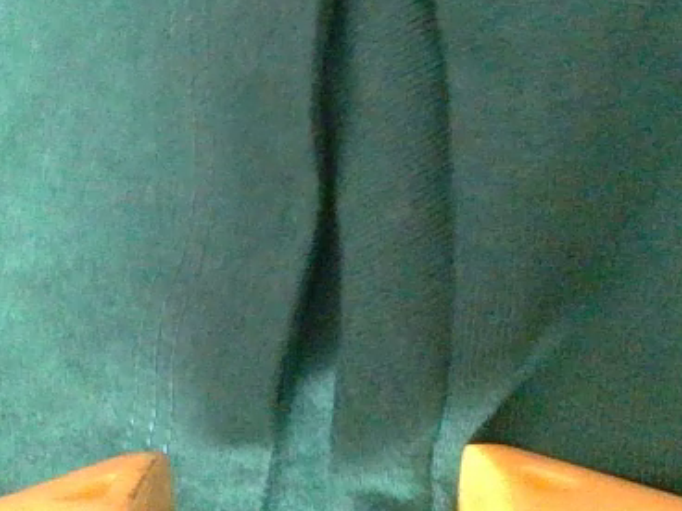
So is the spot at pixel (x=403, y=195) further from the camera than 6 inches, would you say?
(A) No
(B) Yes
A

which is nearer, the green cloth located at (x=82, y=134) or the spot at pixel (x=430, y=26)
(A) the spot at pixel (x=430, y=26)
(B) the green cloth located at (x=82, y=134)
A

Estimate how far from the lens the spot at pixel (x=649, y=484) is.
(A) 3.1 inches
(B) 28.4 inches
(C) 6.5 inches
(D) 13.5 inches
A

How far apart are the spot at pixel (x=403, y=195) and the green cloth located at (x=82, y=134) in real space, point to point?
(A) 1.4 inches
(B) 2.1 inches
B

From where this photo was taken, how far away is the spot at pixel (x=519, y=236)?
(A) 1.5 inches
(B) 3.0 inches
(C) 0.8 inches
B

